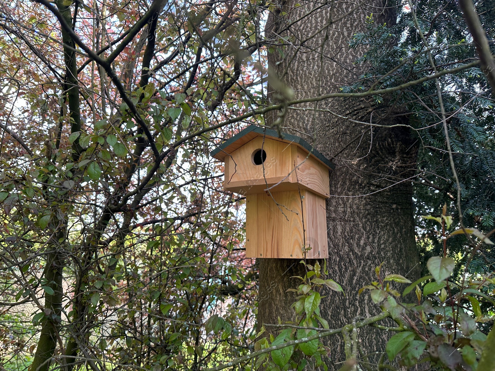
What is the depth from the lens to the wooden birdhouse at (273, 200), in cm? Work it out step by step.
Edges: (268, 128), (268, 257)
Physical size parallel to the image plane ~ 27.8 cm
Size in the image = 257 - 128 = 129 px
Focal length ~ 840 px
Depth = focal length * physical size / size in the image = 840 * 27.8 / 129 = 181.0 cm
